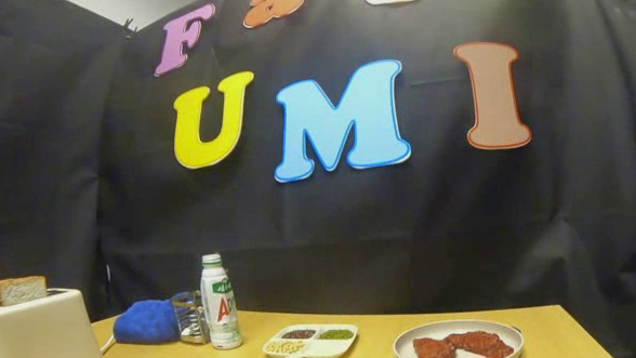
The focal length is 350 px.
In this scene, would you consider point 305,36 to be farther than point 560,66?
Yes

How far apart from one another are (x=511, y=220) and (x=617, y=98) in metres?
0.34

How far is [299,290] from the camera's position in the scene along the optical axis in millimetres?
697

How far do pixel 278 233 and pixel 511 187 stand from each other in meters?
0.47

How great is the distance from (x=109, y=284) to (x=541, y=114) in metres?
1.27

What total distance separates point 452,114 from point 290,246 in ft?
1.45

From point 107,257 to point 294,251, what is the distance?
695mm

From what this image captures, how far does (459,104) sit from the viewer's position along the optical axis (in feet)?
2.06

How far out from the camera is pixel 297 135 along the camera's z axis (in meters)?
0.76

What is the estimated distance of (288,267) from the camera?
0.72 meters

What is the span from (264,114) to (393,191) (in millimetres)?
371

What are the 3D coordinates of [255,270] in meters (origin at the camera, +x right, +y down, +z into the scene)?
(-0.143, 0.223, 0.748)

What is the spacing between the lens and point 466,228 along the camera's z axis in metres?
0.59

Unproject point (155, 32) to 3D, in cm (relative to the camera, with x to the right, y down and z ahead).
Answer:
(-60.8, -61.2, 106.1)

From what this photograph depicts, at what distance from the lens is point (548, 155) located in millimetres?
549

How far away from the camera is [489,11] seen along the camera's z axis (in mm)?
606

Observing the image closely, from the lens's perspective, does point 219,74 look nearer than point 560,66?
No

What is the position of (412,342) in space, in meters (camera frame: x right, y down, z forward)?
(0.116, 0.243, 0.402)

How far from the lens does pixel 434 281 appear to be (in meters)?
0.59

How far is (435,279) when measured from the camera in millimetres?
593

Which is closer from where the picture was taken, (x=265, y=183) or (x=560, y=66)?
(x=560, y=66)
